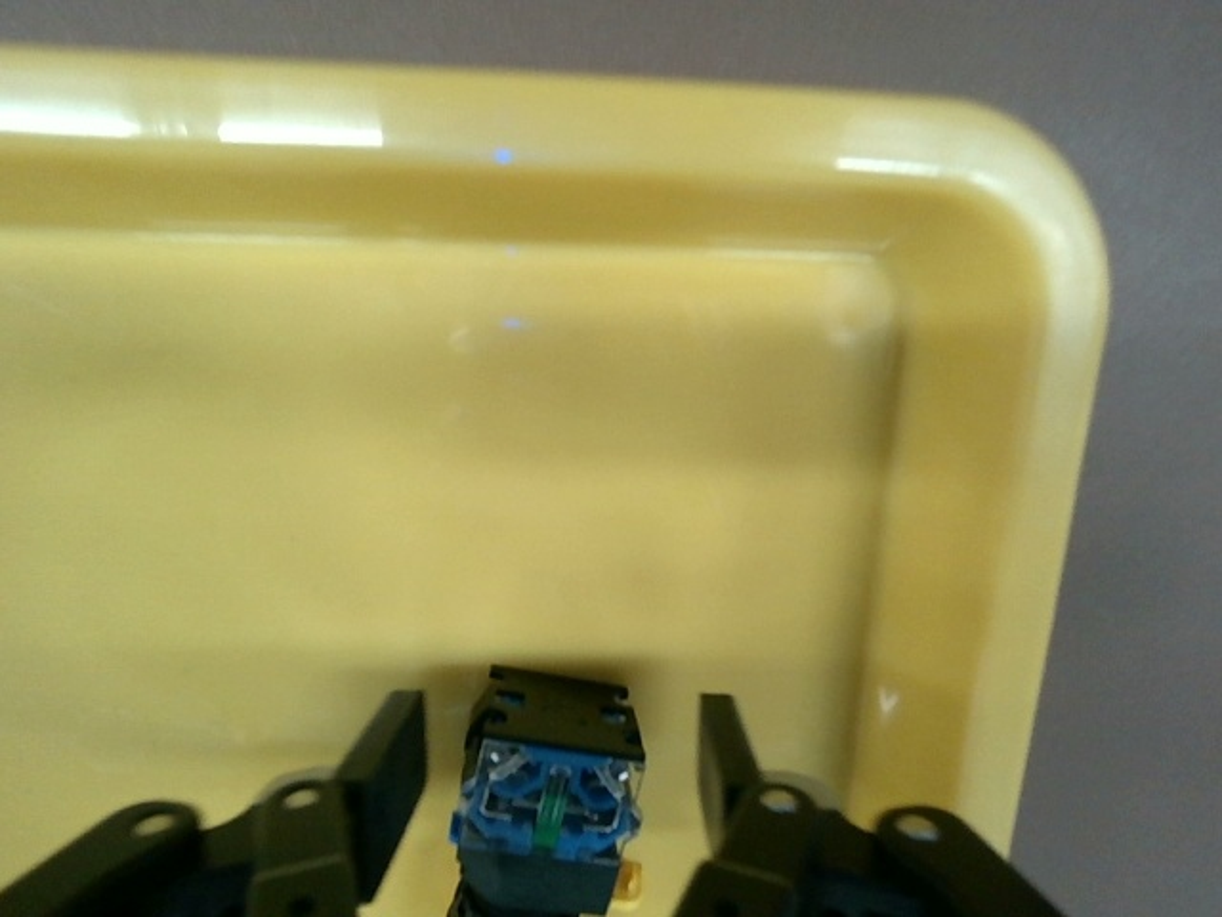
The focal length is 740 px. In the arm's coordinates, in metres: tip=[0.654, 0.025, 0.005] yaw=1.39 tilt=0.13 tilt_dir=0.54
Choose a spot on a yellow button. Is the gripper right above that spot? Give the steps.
Yellow button: at (550, 795)
Going straight down, the gripper lands at: (567, 730)
Gap right in the image: about -0.004 m
Gap up in the image: about -0.002 m
Image right, in the arm's axes = (cos(yaw), sin(yaw)) = (cos(1.39), sin(1.39)) = (0.180, 0.984)
Image up, in the arm's axes = (-sin(yaw), cos(yaw)) = (-0.984, 0.180)
Move = gap right * image right + gap up * image up = -0.004 * (0.180, 0.984) + (-0.002) * (-0.984, 0.180) = (0.001, -0.004) m
Target = tip + move = (0.654, 0.025) + (0.001, -0.004) = (0.655, 0.021) m
Distance to move = sqrt(0.001^2 + (-0.004)^2) = 0.004 m
Lined up (within 0.02 m)? 0.004 < 0.02, so yes
